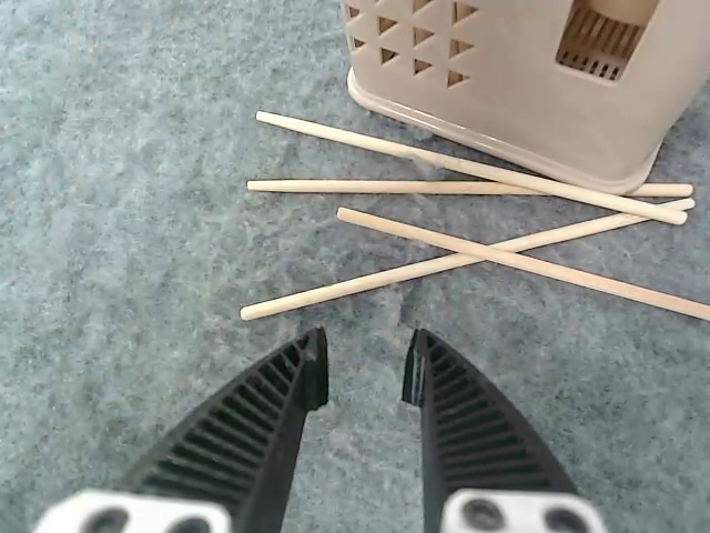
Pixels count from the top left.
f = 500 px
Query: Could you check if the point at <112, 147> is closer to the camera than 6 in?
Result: no
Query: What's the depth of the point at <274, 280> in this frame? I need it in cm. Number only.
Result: 21.6
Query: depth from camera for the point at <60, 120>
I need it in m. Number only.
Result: 0.259
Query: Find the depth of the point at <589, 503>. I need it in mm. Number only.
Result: 176
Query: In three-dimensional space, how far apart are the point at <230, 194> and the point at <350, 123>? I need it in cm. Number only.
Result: 6.7
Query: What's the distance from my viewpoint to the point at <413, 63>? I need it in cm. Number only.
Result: 20.9
